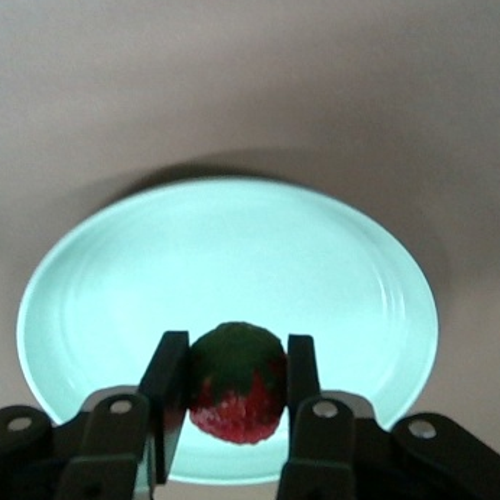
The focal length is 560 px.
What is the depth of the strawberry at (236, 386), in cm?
14.7
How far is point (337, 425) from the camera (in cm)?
11.3
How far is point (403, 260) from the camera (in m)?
0.246
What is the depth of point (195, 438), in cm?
31.3
